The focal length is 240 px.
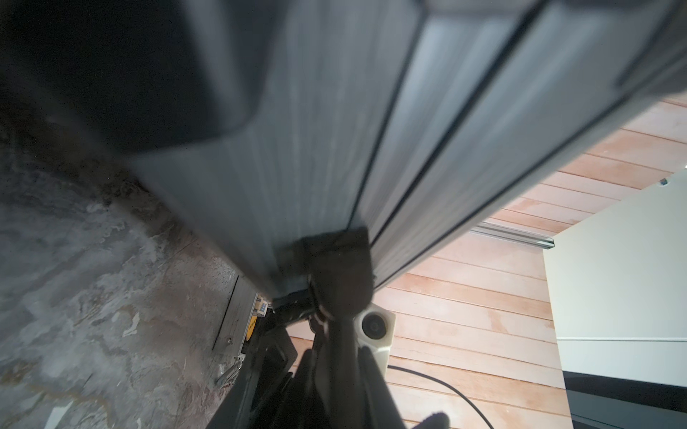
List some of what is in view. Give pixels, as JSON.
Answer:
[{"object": "black fitting", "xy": [335, 252]}]

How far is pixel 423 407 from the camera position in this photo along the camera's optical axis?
0.657 metres

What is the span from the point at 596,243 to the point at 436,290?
0.578 m

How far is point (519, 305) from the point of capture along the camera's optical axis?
81.1 cm

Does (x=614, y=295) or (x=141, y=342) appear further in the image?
(x=614, y=295)

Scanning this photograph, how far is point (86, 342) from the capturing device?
12.3 cm

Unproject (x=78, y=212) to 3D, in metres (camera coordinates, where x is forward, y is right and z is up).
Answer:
(0.107, -0.116, 0.003)

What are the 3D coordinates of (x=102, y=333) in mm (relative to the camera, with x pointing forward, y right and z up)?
(131, -128, -58)

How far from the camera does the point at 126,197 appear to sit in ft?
0.429

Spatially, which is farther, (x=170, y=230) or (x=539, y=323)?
(x=539, y=323)

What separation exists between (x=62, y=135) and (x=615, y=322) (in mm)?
1202

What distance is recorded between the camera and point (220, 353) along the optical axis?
0.964 feet

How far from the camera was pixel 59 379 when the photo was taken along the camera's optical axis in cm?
11.2

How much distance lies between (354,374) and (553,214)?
1.040 m

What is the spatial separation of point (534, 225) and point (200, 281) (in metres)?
1.037

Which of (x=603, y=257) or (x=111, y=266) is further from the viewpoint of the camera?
(x=603, y=257)

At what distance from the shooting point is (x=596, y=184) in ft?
2.289

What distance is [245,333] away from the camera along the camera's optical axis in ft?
0.993
